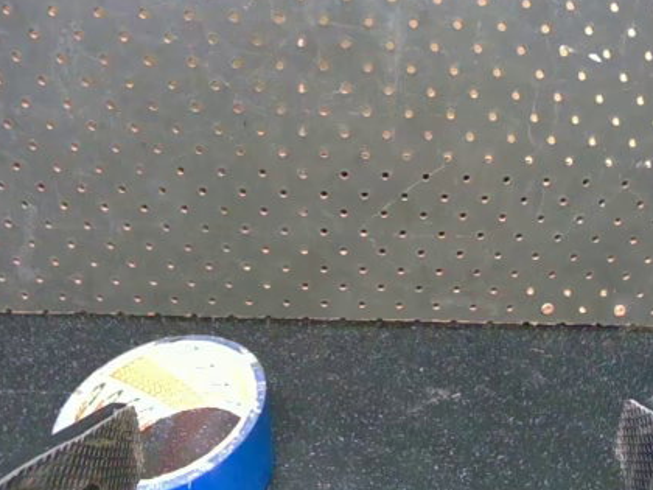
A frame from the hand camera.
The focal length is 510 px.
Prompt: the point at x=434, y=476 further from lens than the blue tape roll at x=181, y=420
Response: Nope.

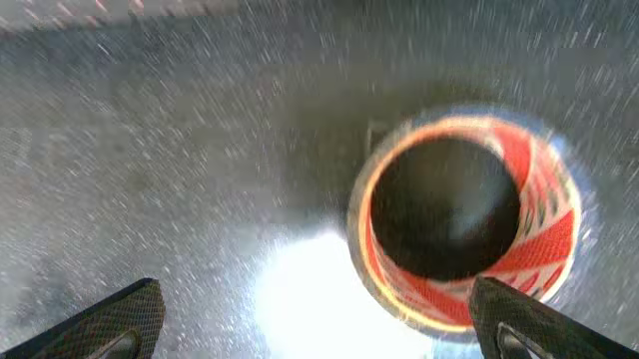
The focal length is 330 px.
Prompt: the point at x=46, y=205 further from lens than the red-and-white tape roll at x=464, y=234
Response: Yep.

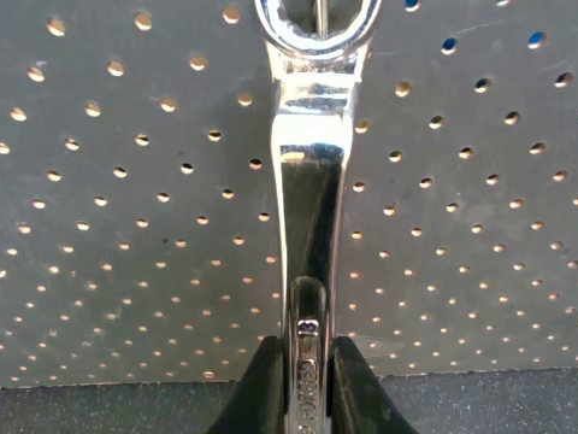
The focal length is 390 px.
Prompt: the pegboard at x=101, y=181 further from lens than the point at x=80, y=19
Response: Yep.

